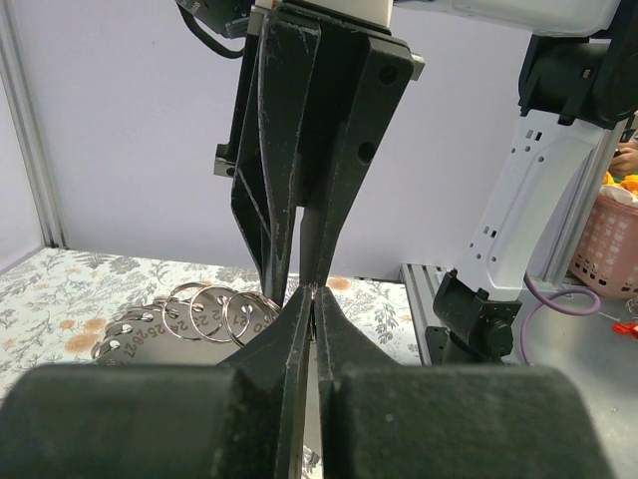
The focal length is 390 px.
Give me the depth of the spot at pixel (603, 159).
68 cm

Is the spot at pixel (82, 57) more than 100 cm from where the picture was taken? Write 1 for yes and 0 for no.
0

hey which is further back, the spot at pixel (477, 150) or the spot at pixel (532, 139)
The spot at pixel (477, 150)

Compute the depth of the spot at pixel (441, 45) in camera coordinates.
63 cm

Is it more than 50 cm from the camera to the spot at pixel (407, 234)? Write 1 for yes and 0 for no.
1

